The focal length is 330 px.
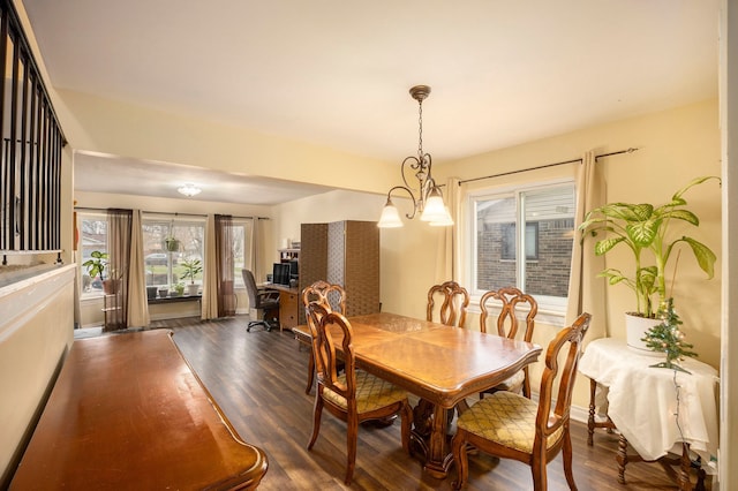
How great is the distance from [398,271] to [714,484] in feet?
10.6

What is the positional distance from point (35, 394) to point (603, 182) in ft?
12.1

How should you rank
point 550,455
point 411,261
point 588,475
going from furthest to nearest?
point 411,261 → point 588,475 → point 550,455

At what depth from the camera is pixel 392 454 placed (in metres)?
2.29

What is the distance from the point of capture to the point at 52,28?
154 cm

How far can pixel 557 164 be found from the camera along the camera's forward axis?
9.80 feet

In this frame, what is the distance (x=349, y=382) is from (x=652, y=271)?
86.6 inches

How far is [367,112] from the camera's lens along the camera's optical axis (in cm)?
250

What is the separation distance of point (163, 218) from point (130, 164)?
2991 mm

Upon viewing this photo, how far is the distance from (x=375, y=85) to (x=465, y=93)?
60 cm

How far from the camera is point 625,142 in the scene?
8.69ft

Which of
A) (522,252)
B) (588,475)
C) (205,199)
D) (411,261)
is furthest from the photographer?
(205,199)

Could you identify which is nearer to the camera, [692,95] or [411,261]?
[692,95]

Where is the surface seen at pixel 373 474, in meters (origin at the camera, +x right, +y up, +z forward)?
(0.03, -1.44, 2.09)

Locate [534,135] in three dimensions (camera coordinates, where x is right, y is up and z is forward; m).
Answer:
(1.49, 0.99, 3.01)

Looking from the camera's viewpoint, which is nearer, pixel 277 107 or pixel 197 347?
pixel 277 107

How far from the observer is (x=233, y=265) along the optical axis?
22.6ft

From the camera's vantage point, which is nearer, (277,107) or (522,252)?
(277,107)

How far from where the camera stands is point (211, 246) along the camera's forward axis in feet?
22.0

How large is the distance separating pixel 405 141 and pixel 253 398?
2.83 m

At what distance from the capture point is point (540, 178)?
10.3ft

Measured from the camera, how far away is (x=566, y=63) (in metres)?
1.84

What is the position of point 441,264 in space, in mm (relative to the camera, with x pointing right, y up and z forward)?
(821, -217, 3793)
